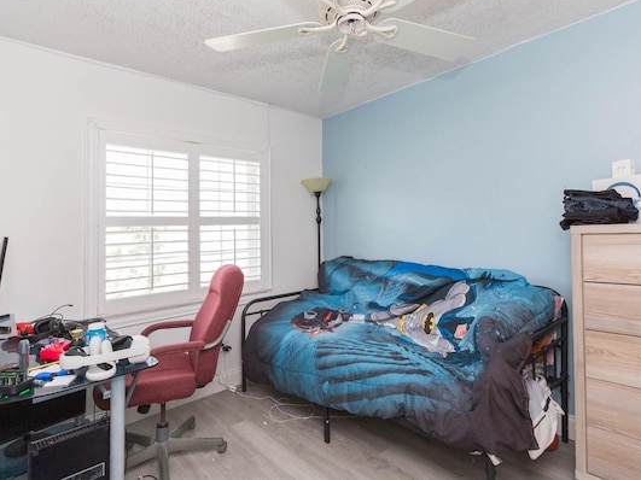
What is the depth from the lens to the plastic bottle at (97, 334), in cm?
164.9
